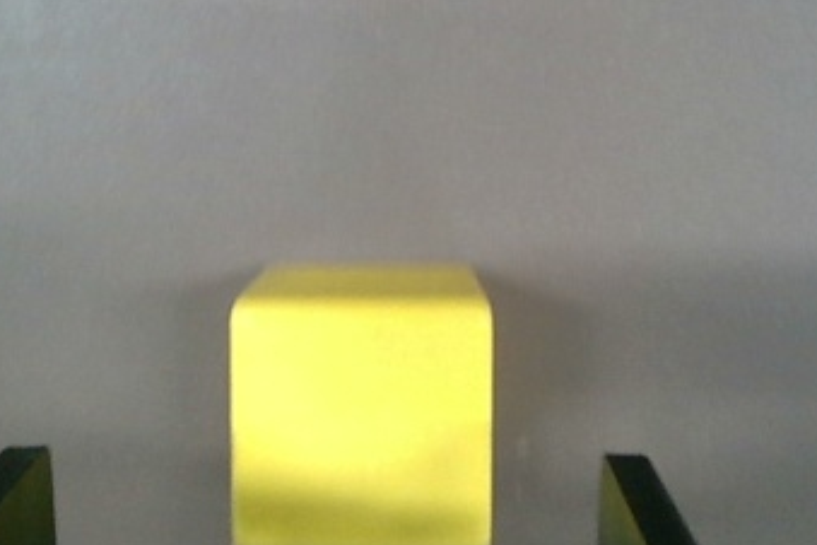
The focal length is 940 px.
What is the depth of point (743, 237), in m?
0.221
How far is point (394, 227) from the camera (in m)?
0.225
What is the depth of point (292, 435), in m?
0.176
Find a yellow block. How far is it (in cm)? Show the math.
Position in the image: (360, 365)
Endpoints: (232, 413), (490, 413)
Size in the image = 490 − 232 = 258 px
Actual size ≈ 4.9 cm
Distance = focal length × actual size ÷ size in the image = 940 × 4.9 ÷ 258 = 17.9 cm
